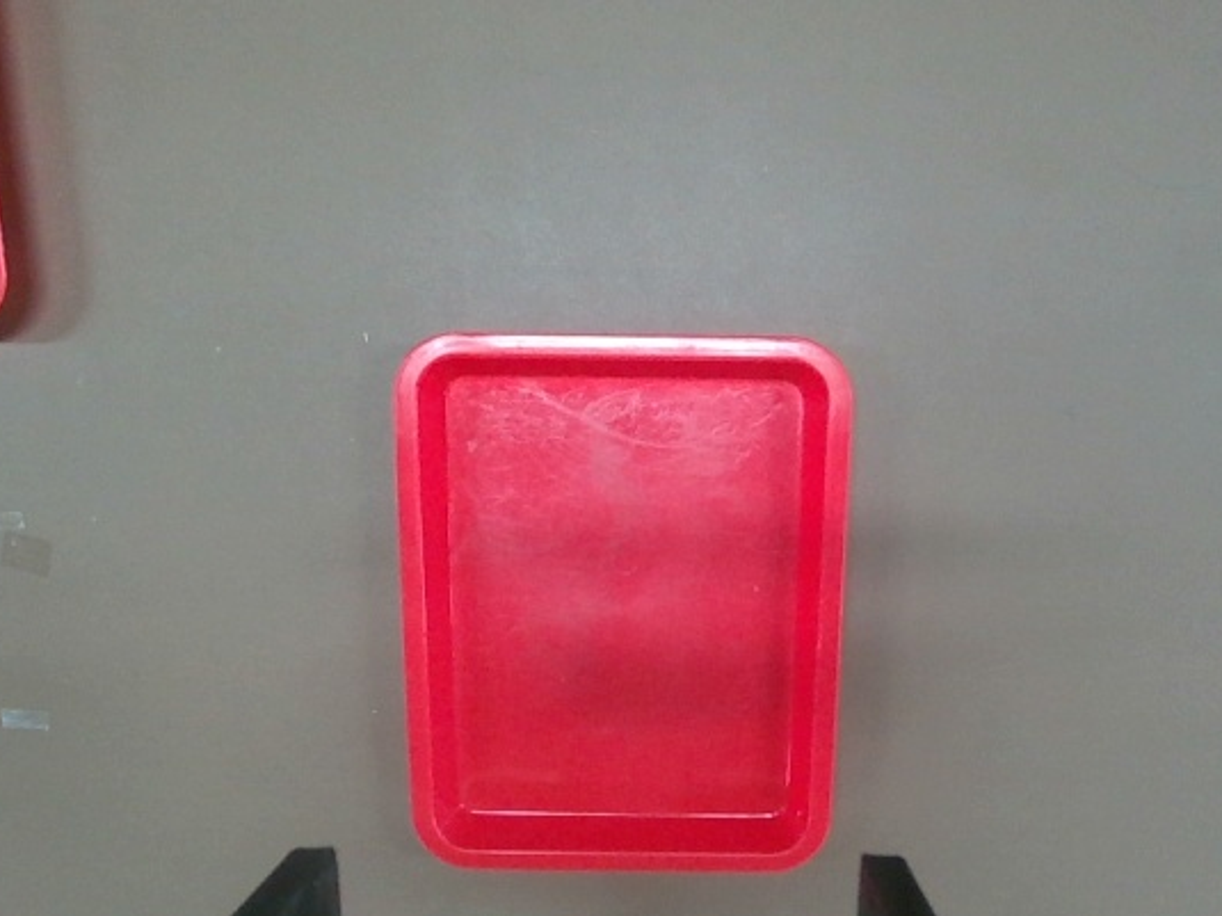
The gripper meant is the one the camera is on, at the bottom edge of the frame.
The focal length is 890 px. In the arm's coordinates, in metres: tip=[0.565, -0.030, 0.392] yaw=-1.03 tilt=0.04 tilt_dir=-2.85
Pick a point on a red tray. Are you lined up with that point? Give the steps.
Red tray: pixel (626, 503)
Spot straight below the gripper: (648, 550)
Gap right in the image ≈ -0.014 m
Gap up in the image ≈ 0.029 m
Image right, in the arm's axes = (cos(yaw), sin(yaw)) = (cos(-1.03), sin(-1.03)) = (0.515, -0.857)
Image up, in the arm's axes = (-sin(yaw), cos(yaw)) = (0.857, 0.515)
Move = gap right · image right + gap up · image up = -0.014 · (0.515, -0.857) + 0.029 · (0.857, 0.515) = (0.018, 0.027) m
New position = tip + move = (0.565, -0.030) + (0.018, 0.027) = (0.583, -0.003) m
Distance to move = √(0.018² + 0.027²) = 0.032 m
Lined up (within 0.02 m)? 0.032 ≥ 0.02, so no
